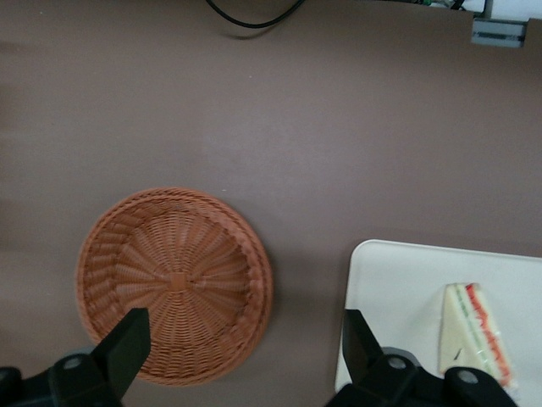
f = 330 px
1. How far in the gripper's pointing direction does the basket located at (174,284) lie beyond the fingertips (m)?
0.336 m.
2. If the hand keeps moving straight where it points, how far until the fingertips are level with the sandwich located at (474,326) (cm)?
26.0 cm.
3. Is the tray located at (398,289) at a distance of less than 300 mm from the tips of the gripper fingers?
No.
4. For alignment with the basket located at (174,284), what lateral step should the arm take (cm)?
14.2 cm left.
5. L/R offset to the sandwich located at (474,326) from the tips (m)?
0.289 m right.
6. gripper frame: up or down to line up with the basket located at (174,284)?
Down.
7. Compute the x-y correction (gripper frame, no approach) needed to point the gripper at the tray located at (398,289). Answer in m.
0.208 m right, then 0.130 m down.
